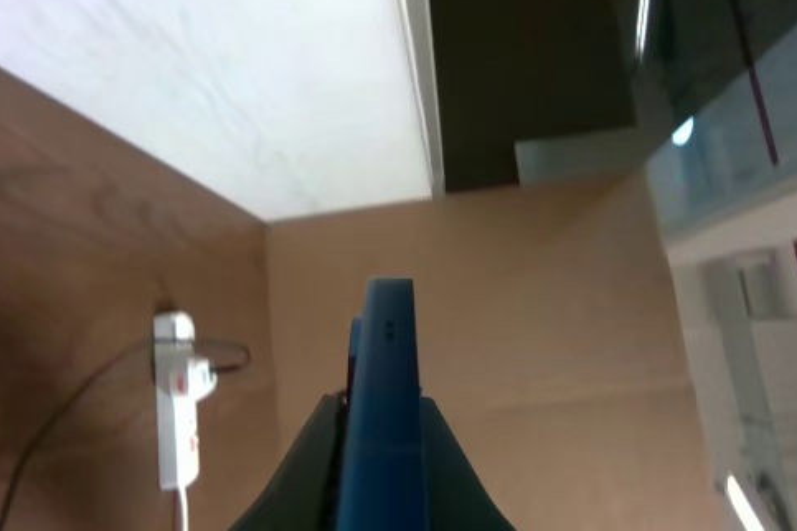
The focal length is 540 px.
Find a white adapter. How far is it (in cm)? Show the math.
Location: (187, 381)
Edges: (182, 311), (189, 483)
Size in pixels = sqrt((189 - 182)**2 + (483 - 311)**2) = 172 px
Real size ~ 20.9 cm
Distance from the camera = focal length * real size / size in pixels = 540 * 20.9 / 172 = 65.6 cm
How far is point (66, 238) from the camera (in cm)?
52.9
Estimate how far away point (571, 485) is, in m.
0.93
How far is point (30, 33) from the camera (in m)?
0.43
